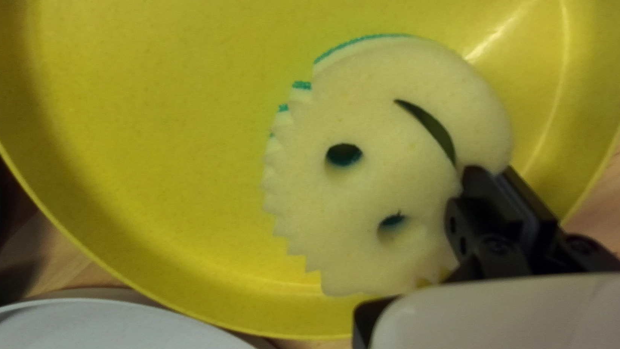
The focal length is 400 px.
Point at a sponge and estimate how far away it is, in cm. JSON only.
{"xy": [374, 186], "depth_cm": 15.1}
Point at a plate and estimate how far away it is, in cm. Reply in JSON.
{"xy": [155, 136], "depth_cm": 17.9}
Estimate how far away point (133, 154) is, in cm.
18.3
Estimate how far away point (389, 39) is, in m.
0.135
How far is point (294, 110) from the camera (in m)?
0.140
